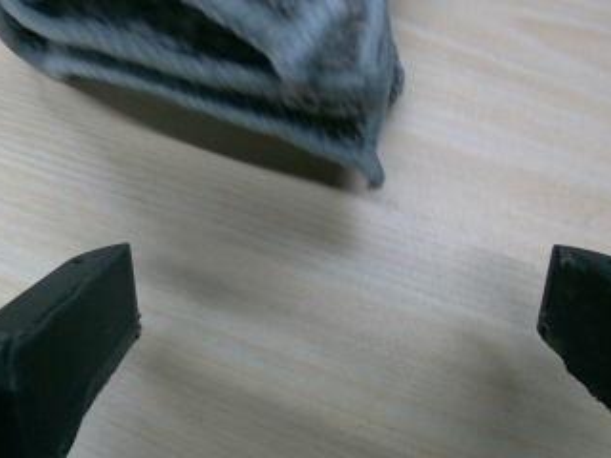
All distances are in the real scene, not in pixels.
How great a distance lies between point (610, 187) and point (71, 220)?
0.521 ft

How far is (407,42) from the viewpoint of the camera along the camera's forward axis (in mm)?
147

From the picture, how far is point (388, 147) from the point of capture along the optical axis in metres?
0.13

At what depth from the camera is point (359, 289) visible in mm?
111

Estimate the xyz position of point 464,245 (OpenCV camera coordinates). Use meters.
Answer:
(0.045, 0.005, 0.117)

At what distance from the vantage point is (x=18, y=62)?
135mm

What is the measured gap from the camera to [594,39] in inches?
5.95

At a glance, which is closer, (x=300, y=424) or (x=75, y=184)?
(x=300, y=424)

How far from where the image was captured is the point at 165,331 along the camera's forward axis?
0.341 feet

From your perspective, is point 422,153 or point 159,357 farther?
point 422,153

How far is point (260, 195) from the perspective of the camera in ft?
0.39

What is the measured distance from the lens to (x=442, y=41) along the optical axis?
148 millimetres

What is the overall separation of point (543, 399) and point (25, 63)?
0.18 metres

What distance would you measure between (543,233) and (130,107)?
0.13 meters

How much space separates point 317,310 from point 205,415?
37 millimetres

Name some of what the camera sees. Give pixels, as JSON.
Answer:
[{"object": "towel", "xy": [212, 56]}]

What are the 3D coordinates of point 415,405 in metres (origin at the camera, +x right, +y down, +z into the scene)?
(0.026, 0.042, 0.100)
